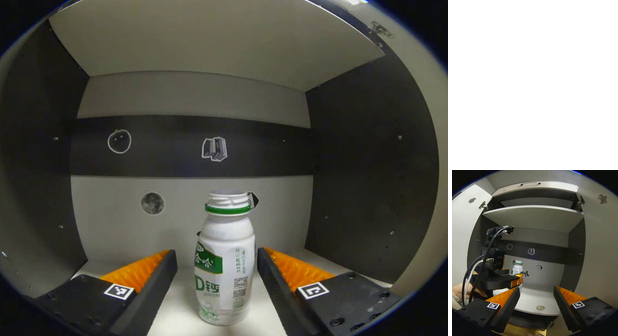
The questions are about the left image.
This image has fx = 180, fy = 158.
how much deeper in the frame is point (105, 204) than the small white drink bottle at pixel (224, 264)
a: 3.2 cm b: 6.0 cm c: 11.2 cm d: 1.7 cm
c
Next, the distance between point (158, 104) and the small white drink bottle at pixel (224, 264).
a: 49.4 cm b: 8.6 cm c: 27.6 cm d: 15.4 cm
c
If you measured straight from point (258, 186) to point (105, 204) with a ruler, what would you get?
a: 26.8 cm b: 13.4 cm
a
As seen in the photo, which lies farther from the camera: point (258, 186) or point (158, 104)?
a: point (258, 186) b: point (158, 104)
a
How far is point (115, 73) located from point (92, 77)?
a: 7.8 cm b: 5.4 cm c: 3.8 cm d: 11.2 cm
b
